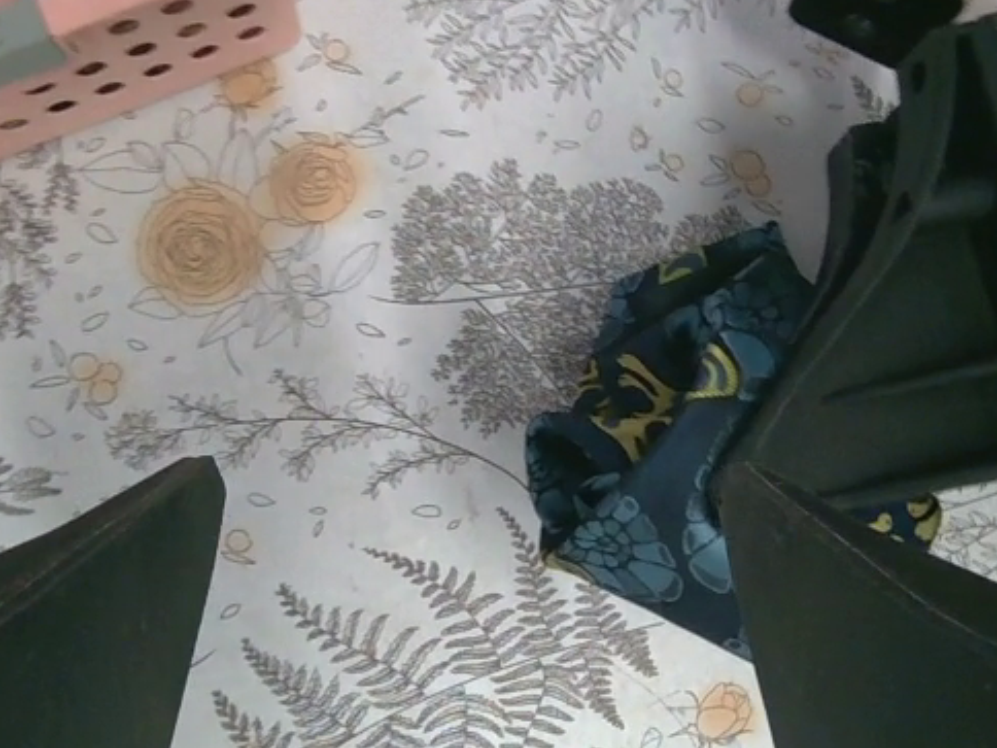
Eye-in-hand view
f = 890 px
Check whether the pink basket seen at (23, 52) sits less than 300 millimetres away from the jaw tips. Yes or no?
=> yes
